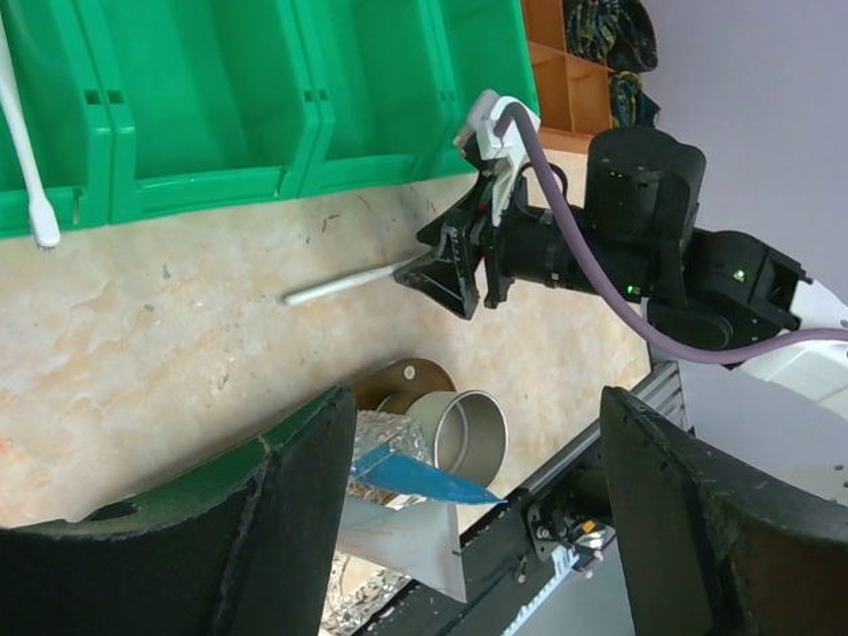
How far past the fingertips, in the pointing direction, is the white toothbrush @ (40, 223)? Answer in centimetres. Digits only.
13.9

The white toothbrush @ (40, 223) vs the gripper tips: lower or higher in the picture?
higher

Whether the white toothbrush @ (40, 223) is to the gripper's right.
no

